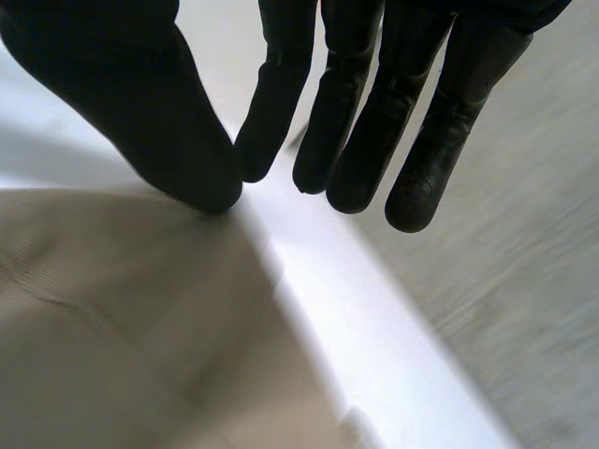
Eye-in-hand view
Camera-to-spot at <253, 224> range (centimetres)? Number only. 53.8
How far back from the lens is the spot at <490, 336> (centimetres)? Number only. 59.9
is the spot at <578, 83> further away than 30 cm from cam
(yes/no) yes
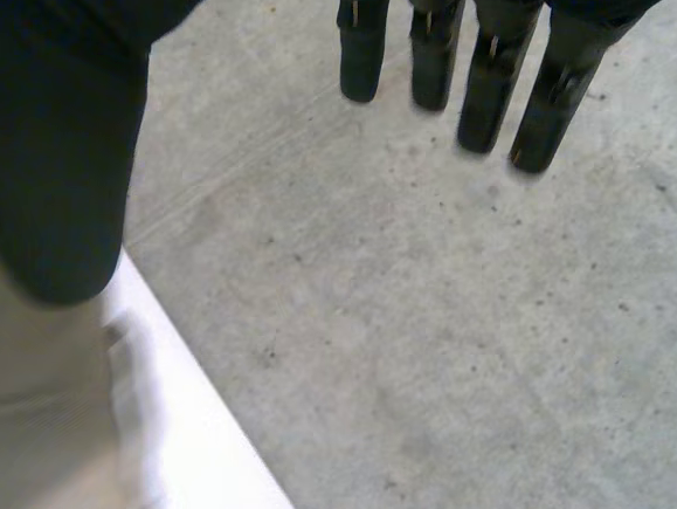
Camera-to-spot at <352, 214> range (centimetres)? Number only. 54.6
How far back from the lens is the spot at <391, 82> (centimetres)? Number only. 55.4
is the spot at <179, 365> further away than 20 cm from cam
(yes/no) yes
